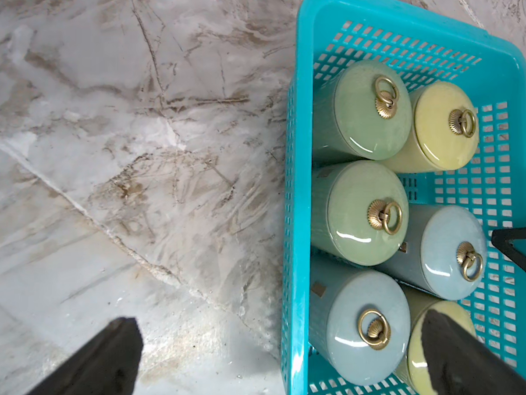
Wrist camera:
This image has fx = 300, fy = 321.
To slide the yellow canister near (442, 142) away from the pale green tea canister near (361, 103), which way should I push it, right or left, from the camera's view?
Right.
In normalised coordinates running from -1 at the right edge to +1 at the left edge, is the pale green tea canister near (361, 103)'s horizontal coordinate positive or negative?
Negative.
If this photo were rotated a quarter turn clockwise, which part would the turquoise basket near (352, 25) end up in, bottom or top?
Bottom.
